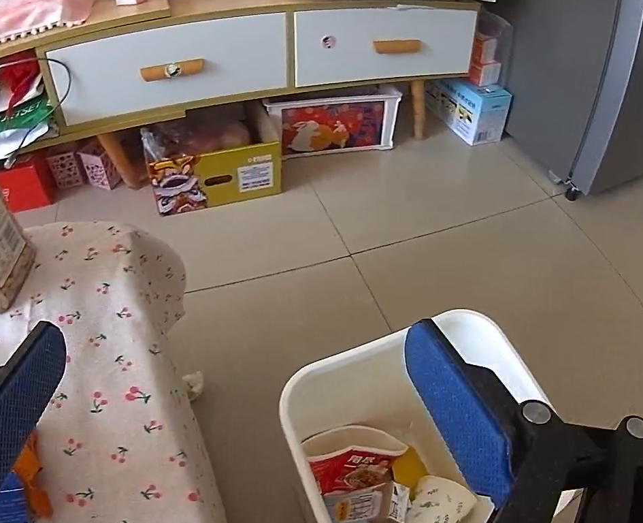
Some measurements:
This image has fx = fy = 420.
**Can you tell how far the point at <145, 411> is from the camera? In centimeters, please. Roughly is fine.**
26 centimeters

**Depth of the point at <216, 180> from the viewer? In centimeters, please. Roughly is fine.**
83 centimeters

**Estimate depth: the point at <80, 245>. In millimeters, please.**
352 millimeters

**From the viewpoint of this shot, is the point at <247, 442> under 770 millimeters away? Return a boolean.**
true

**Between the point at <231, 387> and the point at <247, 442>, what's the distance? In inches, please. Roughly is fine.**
4 inches

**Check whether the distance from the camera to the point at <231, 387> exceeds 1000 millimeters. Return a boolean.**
false

